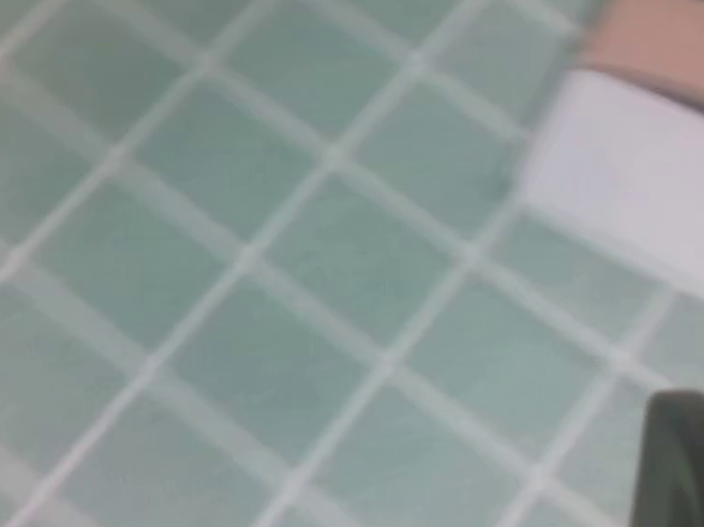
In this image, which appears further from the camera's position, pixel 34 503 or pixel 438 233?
pixel 438 233

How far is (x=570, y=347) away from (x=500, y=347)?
20 millimetres

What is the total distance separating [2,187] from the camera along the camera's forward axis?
11.93 inches

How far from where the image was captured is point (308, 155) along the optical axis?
0.322 meters

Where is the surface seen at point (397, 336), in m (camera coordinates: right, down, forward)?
(0.012, 0.020, 0.303)

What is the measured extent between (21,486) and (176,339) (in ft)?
0.176

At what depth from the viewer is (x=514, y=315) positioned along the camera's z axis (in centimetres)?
31.1

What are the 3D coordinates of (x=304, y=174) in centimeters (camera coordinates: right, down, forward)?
(-1.4, -2.6, 32.0)

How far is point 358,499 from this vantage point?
11.12 inches

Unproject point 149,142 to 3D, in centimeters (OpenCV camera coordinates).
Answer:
(-5.7, -3.4, 31.6)

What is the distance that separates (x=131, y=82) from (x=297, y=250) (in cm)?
7.1

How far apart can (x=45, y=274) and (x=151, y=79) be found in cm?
6.9

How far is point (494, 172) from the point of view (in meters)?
0.329

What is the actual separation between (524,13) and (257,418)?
15.6 cm

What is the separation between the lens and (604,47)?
13.64 inches

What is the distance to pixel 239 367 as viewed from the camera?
0.958 feet

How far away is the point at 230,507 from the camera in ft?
0.906

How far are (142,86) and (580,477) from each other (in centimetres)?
16.3

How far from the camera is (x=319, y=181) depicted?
0.320 metres

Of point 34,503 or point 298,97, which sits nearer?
point 34,503
